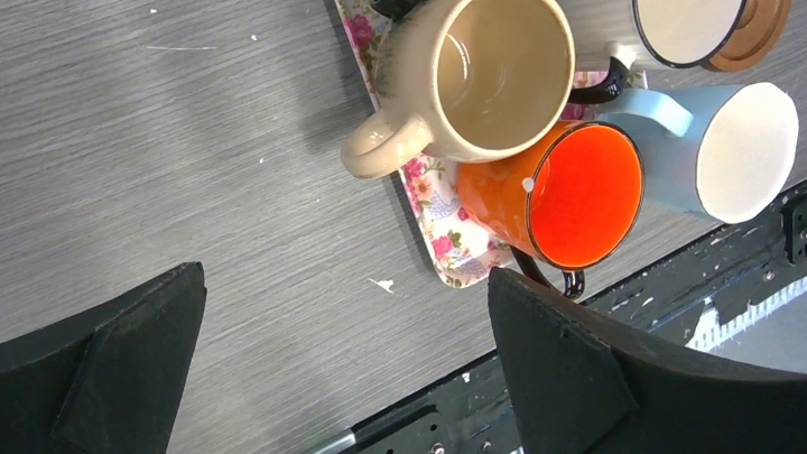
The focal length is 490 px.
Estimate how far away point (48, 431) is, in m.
0.07
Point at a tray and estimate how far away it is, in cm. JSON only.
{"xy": [463, 247], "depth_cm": 36.6}
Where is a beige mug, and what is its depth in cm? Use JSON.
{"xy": [476, 53], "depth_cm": 29.5}
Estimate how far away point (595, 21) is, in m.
0.27
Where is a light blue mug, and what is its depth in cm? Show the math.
Pixel: (714, 133)
Edges: (695, 88), (701, 216)
Size in the image = √((701 - 695)² + (216 - 88)²) = 128 px
Actual size ≈ 7.5 cm
Depth = focal length · actual size / size in the image = 490 · 7.5 / 128 = 28.7 cm
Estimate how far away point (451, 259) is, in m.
0.36
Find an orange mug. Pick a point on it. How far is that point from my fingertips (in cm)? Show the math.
Where the fingertips would meet: at (345, 274), depth ≈ 14.9 cm
Orange mug: at (556, 196), depth ≈ 29.1 cm
Ahead = object depth - fingertip depth = 29.1 - 14.9 = 14.2 cm
Right of the fingertips ≈ 12.5 cm
Down from the fingertips ≈ -2.9 cm
Distance = √(ahead² + right² + down²) = √(14.2² + 12.5² + (-2.9)²) = 19.1 cm
